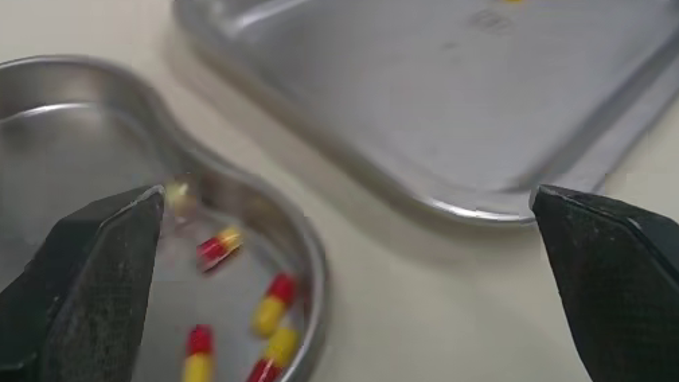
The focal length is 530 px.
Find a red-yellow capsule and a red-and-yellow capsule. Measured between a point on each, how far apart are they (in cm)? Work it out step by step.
Red-yellow capsule: at (278, 299), depth ≈ 15.7 cm
Red-and-yellow capsule: at (198, 370), depth ≈ 14.2 cm
Offset across the image ≈ 2.6 cm
Depth offset = 15.7 − 14.2 = 1.5 cm
Distance = √(offset across the image² + depth offset²) = √(2.6² + 1.5²) = 3.0 cm
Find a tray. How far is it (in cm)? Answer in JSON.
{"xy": [457, 97], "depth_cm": 23.9}
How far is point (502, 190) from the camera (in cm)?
19.5
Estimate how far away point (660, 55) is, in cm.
26.0
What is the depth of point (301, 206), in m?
0.19
